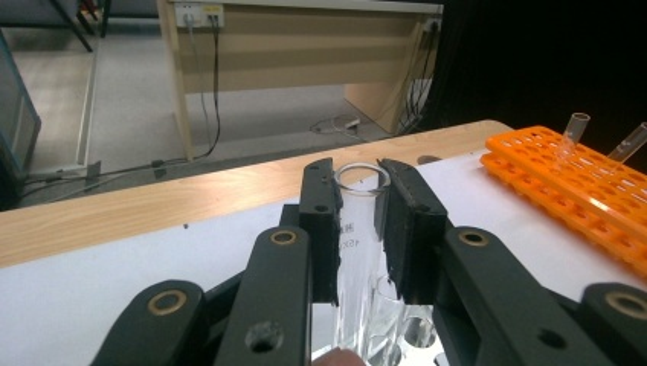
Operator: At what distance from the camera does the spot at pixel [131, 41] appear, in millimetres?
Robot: around 3094 millimetres
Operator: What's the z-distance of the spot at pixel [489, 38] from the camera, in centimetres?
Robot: around 127.8 centimetres
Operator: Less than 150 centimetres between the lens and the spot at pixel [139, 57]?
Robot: no
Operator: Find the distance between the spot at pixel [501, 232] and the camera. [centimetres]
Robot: around 34.9 centimetres
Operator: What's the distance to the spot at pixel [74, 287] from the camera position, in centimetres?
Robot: around 24.2 centimetres
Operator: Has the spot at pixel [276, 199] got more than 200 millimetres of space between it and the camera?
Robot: yes
